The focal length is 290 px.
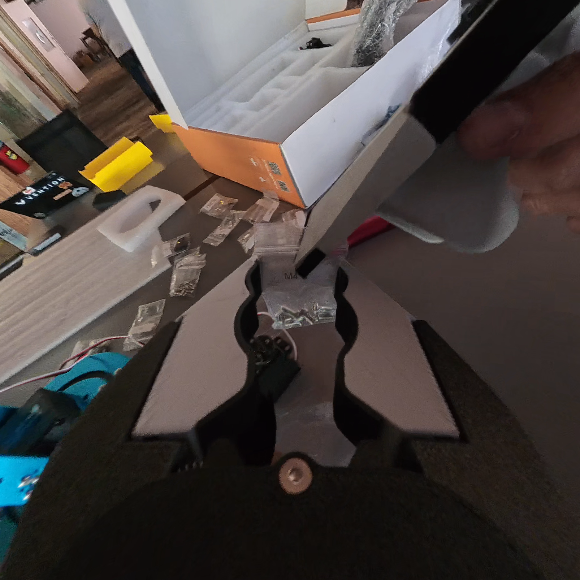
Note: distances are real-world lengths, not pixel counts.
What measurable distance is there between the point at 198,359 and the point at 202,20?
514 mm

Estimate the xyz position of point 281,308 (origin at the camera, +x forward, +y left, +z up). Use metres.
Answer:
(0.143, 0.003, -0.009)

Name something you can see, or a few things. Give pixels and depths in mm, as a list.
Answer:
- counter (515, 335): 195 mm
- open white-and-orange box (328, 140): 326 mm

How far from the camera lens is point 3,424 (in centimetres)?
18.4

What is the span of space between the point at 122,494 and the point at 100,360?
21.0 cm

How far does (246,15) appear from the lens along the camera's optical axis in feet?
1.448

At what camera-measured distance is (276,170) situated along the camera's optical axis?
12.92 inches

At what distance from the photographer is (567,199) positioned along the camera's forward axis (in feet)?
0.372

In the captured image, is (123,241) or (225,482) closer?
(225,482)

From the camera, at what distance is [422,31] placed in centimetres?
33.8

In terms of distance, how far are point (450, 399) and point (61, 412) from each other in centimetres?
21.2

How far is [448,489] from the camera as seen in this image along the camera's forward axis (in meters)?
0.050

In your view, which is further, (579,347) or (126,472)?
(579,347)

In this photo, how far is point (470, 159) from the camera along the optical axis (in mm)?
94

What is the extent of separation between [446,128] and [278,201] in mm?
311

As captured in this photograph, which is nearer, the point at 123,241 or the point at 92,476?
the point at 92,476

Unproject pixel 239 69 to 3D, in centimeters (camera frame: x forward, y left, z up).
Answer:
(49.5, 8.5, 37.7)

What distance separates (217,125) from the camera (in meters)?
0.434
